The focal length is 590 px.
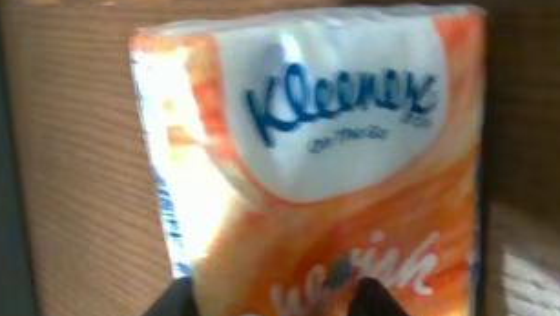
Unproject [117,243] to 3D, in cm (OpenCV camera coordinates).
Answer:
(-5.6, 2.9, 20.5)

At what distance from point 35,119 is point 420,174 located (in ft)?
0.59

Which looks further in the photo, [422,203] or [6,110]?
[6,110]

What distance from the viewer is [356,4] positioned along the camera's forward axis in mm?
118

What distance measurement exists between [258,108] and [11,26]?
0.19 metres

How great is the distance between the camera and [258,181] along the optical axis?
75mm

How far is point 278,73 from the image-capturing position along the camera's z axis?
0.07 m

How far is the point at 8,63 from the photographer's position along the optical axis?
232 mm

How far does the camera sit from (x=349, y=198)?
0.267 ft

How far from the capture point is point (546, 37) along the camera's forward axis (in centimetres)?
9.6

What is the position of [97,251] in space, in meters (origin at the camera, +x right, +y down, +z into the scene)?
(-0.066, 0.033, 0.216)

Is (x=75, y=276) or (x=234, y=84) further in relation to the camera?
(x=75, y=276)

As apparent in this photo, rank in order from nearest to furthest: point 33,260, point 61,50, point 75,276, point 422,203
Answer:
point 422,203 → point 61,50 → point 75,276 → point 33,260

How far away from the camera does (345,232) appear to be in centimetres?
8.3

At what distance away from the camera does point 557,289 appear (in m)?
0.11

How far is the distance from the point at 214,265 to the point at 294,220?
0.039 ft

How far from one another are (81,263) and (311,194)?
6.80 inches

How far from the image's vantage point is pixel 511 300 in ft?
0.37

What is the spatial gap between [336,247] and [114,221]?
0.14 metres

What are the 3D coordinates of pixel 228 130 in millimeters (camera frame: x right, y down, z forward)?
(-6, -3, 71)

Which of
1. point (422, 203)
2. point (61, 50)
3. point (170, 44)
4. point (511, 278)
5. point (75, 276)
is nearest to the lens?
point (170, 44)

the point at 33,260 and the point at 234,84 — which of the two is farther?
the point at 33,260
